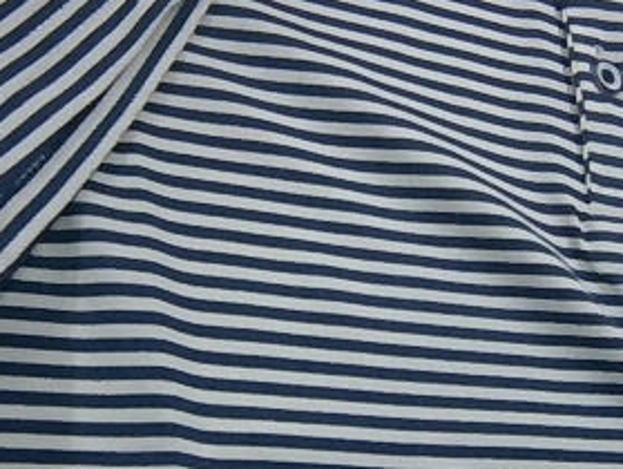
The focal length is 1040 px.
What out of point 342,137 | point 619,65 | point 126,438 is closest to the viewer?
point 126,438

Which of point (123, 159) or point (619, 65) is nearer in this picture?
point (123, 159)

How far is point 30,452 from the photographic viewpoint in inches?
8.49

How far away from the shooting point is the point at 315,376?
0.242m

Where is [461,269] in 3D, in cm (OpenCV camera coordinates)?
(3.9, 0.9, 26.7)

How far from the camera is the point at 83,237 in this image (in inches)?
9.32

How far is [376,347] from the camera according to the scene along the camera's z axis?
250 mm

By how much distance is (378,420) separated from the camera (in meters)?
0.242

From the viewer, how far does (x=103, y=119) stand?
0.252 metres

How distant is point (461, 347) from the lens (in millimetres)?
258

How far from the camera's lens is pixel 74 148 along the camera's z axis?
9.64 inches

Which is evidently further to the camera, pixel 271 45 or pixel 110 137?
pixel 271 45

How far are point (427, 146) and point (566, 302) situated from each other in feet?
0.179

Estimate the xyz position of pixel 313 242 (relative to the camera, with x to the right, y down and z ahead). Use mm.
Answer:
(1, 2, 257)

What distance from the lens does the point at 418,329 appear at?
10.09 inches

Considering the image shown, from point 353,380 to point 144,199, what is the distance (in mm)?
65

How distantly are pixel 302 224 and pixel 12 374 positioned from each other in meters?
0.077

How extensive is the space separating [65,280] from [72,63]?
54mm

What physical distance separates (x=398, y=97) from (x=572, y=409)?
0.094 meters

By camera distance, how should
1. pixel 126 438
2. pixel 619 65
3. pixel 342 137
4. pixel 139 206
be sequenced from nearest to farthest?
1. pixel 126 438
2. pixel 139 206
3. pixel 342 137
4. pixel 619 65

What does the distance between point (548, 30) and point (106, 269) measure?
153mm

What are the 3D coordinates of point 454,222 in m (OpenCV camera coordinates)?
(0.037, -0.003, 0.270)

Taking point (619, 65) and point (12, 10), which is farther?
point (619, 65)
